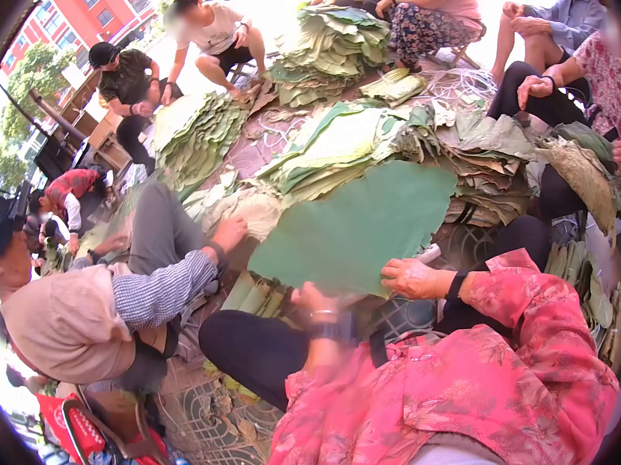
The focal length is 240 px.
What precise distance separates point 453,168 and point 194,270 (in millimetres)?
673

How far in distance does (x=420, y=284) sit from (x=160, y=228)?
2.195ft

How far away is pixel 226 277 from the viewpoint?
2.876ft

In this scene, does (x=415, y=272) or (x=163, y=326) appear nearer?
(x=415, y=272)

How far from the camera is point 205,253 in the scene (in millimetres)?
533

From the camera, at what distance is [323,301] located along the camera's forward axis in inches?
18.82

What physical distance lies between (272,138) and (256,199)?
0.389 m

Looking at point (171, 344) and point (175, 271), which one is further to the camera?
point (171, 344)

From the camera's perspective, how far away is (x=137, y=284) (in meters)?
0.366

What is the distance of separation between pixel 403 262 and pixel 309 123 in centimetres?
84.9

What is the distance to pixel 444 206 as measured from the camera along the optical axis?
517 millimetres

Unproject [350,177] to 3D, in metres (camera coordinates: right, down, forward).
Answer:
(0.113, -0.155, 0.653)

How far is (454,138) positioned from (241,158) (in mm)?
952

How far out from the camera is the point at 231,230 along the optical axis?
624 mm

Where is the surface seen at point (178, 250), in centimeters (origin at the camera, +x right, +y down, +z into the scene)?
(-41.8, 6.0, 67.4)

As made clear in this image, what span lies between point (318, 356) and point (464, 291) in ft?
0.922

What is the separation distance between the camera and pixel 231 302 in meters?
0.748

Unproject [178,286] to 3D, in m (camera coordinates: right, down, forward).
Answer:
(-0.274, 0.113, 0.432)

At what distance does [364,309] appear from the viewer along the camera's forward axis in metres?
0.702

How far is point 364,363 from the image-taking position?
369 mm
